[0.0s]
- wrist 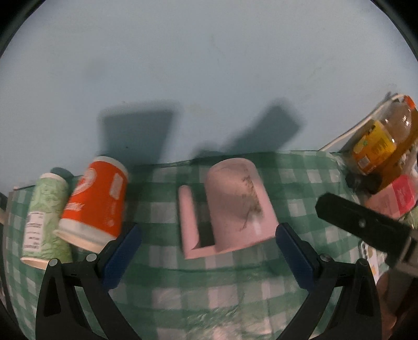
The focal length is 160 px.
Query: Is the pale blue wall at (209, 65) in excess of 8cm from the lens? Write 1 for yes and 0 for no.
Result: 1
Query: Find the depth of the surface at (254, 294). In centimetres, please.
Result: 15.9cm.
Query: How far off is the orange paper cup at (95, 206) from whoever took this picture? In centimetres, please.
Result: 12.9cm.
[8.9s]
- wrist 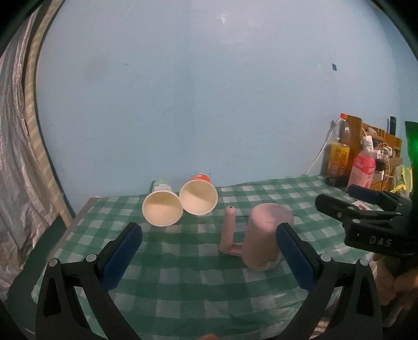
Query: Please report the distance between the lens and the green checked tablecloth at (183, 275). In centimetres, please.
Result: 22.2cm.
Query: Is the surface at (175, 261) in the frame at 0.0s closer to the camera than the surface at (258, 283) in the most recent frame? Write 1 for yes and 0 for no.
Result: 1
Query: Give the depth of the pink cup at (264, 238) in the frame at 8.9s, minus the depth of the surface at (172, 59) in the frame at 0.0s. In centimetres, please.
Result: 9.3cm.
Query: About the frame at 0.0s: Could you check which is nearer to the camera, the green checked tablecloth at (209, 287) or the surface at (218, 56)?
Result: The surface at (218, 56).
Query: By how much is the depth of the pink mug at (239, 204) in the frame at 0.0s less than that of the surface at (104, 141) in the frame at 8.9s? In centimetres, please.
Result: 24.6cm.
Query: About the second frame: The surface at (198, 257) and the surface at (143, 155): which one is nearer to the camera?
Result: The surface at (198, 257).
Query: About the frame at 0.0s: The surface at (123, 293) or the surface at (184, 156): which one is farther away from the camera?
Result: The surface at (184, 156).
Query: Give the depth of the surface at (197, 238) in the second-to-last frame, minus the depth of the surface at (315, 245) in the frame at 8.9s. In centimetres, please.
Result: -7.5cm.
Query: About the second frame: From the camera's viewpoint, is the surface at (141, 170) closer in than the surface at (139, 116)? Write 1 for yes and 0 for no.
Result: 0
